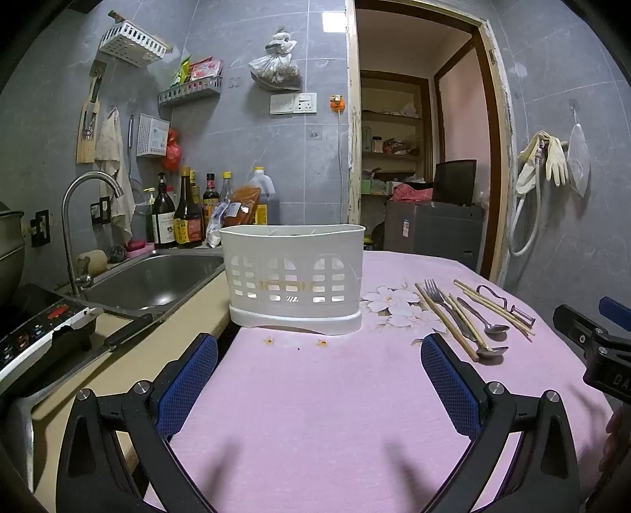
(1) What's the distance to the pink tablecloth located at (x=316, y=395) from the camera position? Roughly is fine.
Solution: 20 cm
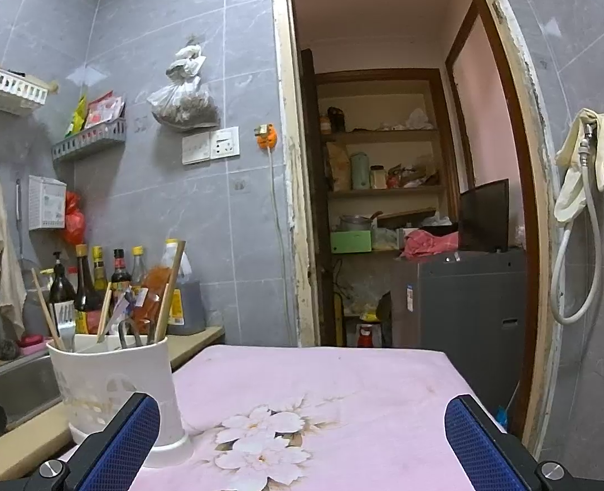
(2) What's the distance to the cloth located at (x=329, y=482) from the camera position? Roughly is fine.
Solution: 25 cm
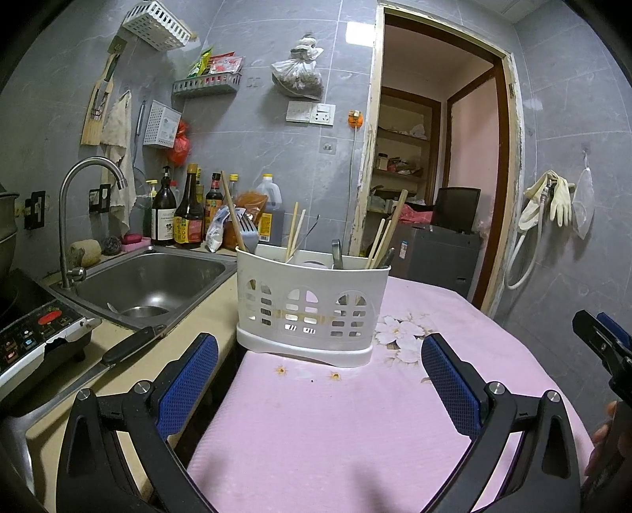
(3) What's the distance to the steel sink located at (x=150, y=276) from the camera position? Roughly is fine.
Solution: 61 cm
